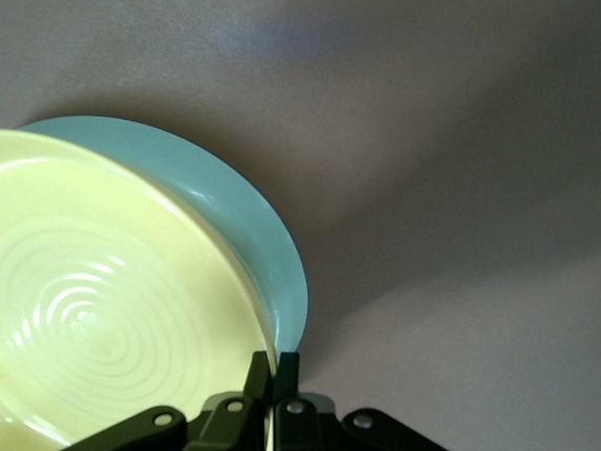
The Euclidean distance from the green plate near column 228, row 217 to the yellow plate near column 93, row 311 measures 8.2 centimetres.
The Euclidean distance from the surface at column 78, row 123 to the surface at column 278, row 373 measures 13.1 centimetres.
The Euclidean distance from the surface at column 533, row 246 to the surface at column 581, row 171 measures 3.8 centimetres.
